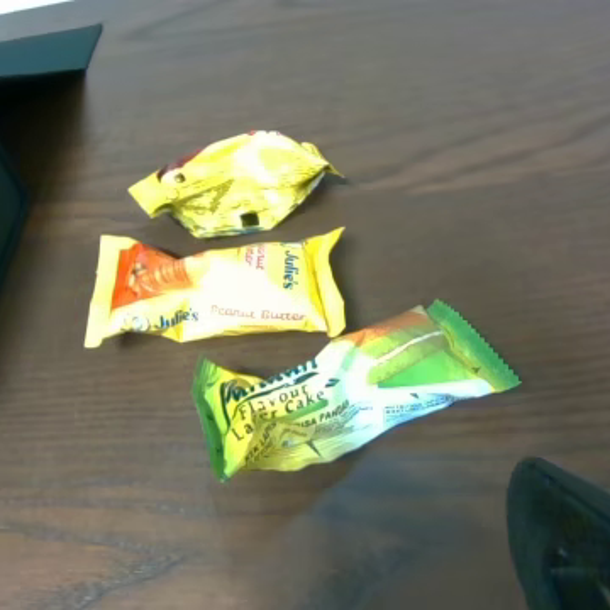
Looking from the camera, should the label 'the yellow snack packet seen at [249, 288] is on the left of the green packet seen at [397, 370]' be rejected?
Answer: no
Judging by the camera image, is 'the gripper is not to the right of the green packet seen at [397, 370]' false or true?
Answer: true
